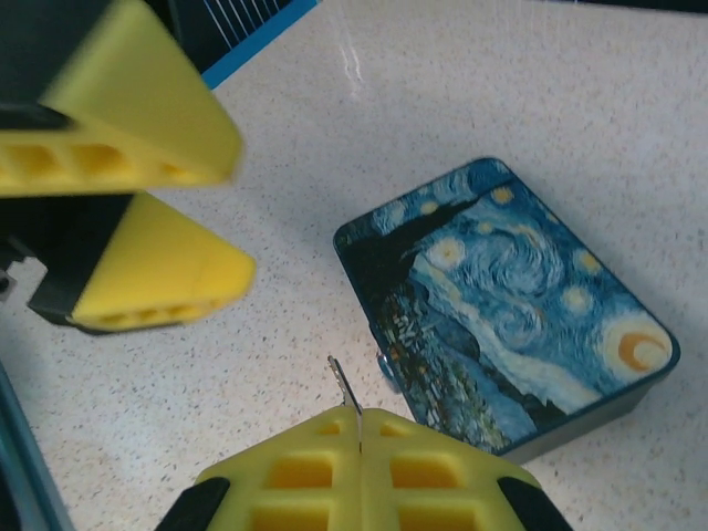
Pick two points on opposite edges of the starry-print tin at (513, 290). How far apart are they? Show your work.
True span ≈ 13.5 cm
Endpoints: (404, 396), (573, 233)
Span in the image = √((573 - 404)² + (396 - 233)²) = 235 px
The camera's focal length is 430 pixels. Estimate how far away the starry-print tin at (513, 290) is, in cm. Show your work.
Depth = focal length · true span / span in the image = 430 · 13.5 / 235 = 24.7 cm
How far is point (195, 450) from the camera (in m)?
0.32
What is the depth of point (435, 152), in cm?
42.6
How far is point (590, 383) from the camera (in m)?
0.20
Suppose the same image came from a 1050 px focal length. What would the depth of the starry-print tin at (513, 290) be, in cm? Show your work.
Depth = focal length · true span / span in the image = 1050 · 13.5 / 235 = 60.3 cm
